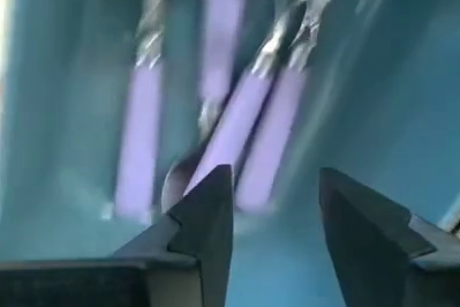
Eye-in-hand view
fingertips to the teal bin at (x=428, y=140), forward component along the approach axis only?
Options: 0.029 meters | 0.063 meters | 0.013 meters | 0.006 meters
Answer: 0.029 meters
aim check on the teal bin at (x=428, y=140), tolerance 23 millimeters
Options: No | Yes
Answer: No
